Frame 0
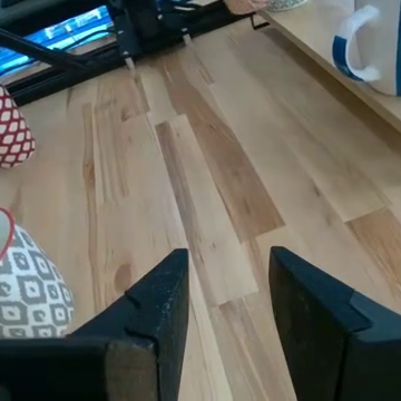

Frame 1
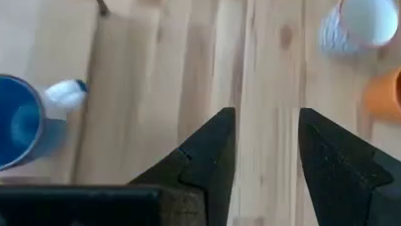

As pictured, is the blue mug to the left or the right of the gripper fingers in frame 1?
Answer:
left
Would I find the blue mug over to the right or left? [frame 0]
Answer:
right
